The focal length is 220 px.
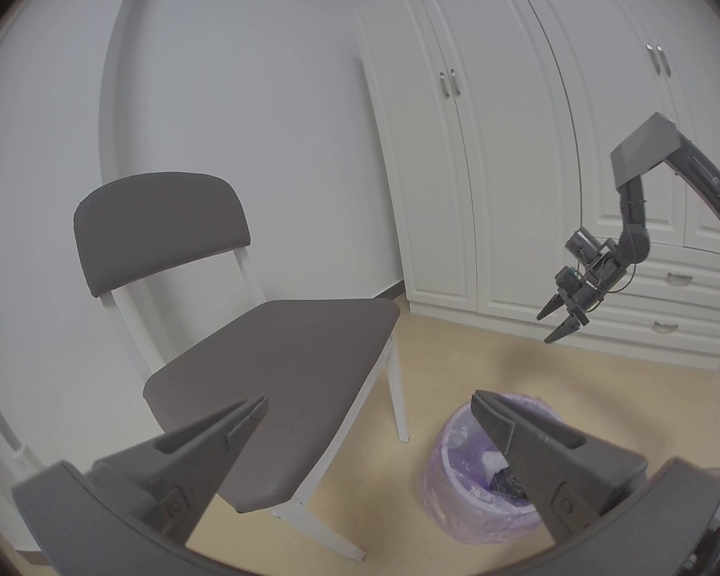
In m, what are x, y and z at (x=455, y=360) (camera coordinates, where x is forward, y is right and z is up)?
(0.817, 0.376, -0.287)

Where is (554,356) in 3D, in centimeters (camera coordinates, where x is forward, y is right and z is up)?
(66.5, 75.0, -26.6)

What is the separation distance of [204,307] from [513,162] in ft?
4.004

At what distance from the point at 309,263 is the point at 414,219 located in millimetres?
529

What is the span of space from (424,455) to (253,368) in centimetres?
50.3

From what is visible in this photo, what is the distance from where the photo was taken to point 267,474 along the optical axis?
140 millimetres

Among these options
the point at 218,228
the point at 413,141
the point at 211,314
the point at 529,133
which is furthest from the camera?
the point at 413,141

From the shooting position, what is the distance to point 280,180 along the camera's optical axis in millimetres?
862

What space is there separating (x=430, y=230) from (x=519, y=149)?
0.495 m

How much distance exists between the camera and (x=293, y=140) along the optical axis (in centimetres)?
86.5

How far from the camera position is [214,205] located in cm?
44.9

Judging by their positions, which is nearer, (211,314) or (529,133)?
(529,133)

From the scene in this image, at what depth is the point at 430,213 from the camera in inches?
36.54

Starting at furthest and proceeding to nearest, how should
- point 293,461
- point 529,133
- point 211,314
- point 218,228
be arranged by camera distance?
point 211,314, point 529,133, point 218,228, point 293,461

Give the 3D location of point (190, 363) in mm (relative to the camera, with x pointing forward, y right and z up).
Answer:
(318, -295, -132)

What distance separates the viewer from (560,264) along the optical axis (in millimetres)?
616

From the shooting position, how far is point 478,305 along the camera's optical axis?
0.923m

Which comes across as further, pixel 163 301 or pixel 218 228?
pixel 163 301

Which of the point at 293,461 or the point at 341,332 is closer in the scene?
the point at 293,461

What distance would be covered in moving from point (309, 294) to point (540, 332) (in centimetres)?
104.0

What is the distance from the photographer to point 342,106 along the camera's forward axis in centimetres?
100.4

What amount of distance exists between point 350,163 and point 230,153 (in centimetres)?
62.0

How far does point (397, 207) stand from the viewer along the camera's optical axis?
1039mm
